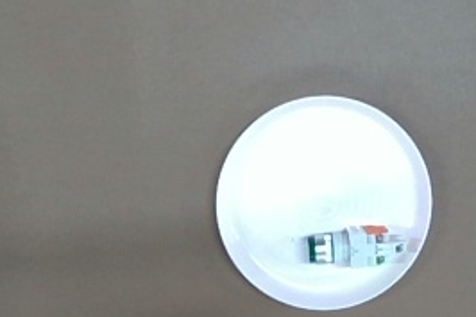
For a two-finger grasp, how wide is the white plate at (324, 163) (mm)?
about 186 mm
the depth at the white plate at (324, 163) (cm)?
about 60.4 cm
